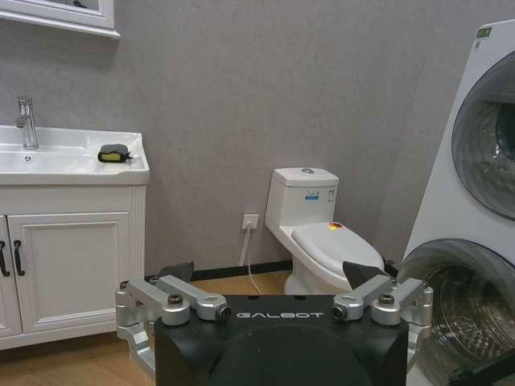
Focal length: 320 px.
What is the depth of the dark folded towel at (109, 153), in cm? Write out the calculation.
Real size ≈ 10.7 cm
Endpoints: (98, 153), (129, 153)
Size in pixels = 129 - 98 = 31 px
Depth = focal length * real size / size in pixels = 320 * 10.7 / 31 = 110.5 cm
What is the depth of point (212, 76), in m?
1.423
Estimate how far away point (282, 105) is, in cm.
160.0
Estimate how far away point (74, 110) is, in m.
1.267
